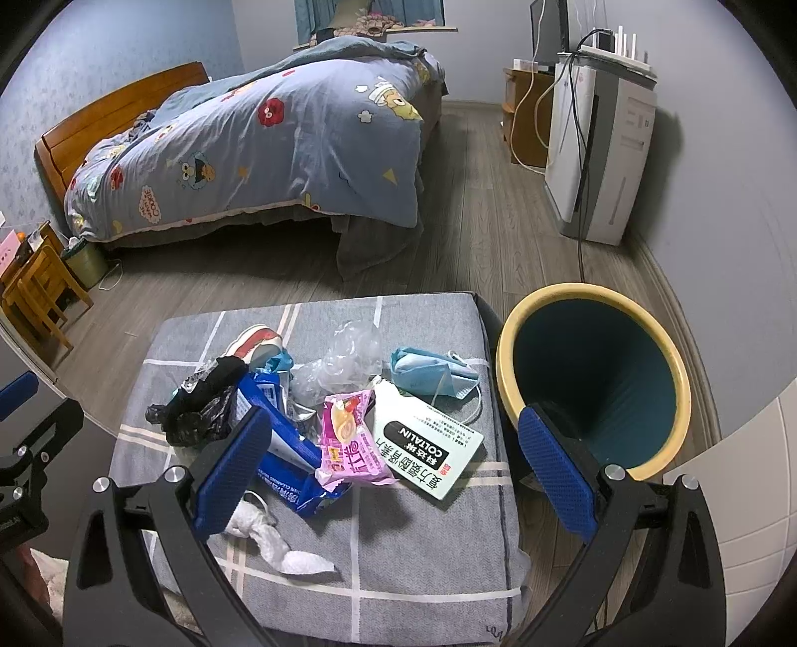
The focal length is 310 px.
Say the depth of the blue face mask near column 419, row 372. 0.285 m
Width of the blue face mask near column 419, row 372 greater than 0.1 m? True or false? False
